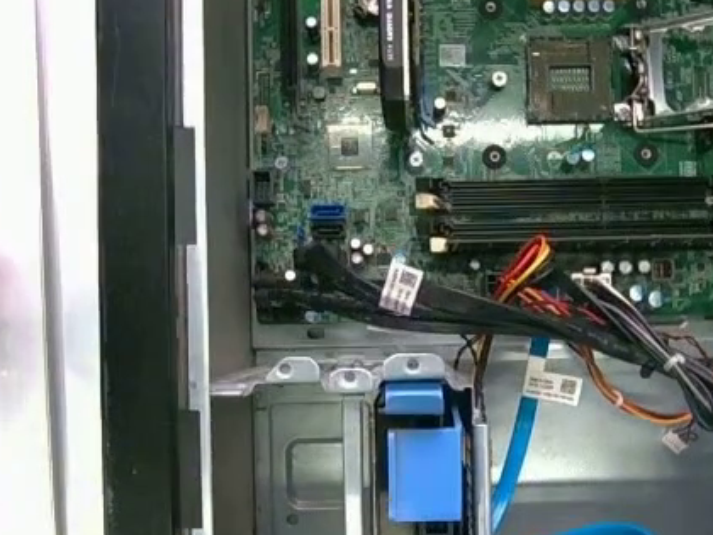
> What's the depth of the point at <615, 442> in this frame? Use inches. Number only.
13.0
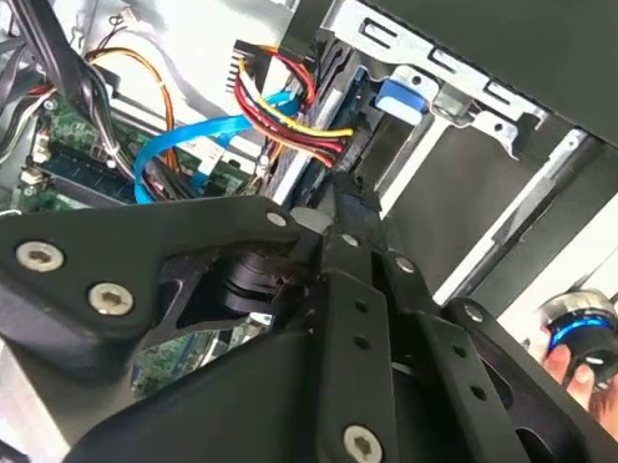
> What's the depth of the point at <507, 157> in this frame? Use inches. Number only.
9.0
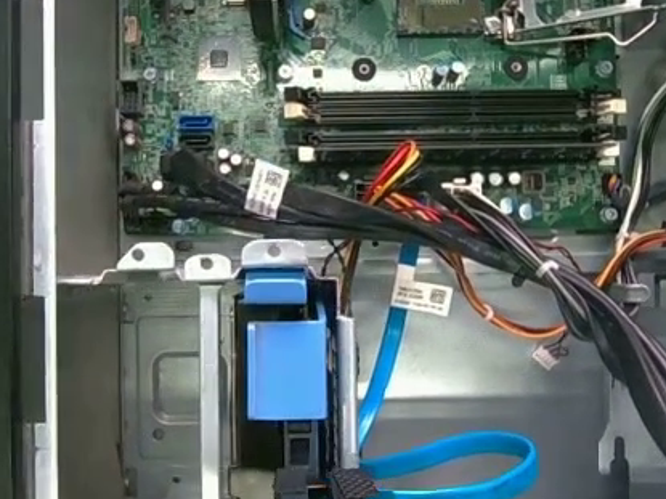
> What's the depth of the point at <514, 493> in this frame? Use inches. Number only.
6.9
